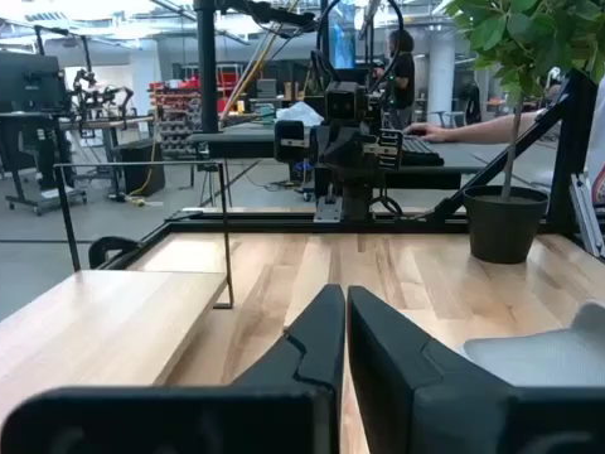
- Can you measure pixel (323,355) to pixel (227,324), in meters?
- Approximately 0.351 meters
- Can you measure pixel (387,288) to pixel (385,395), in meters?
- Approximately 0.390 meters
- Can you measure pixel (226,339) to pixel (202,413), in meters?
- Approximately 0.360 meters
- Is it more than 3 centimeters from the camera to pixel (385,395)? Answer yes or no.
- Yes
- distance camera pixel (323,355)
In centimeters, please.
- Approximately 6.7 centimeters
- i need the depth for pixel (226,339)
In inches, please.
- Approximately 14.9 inches
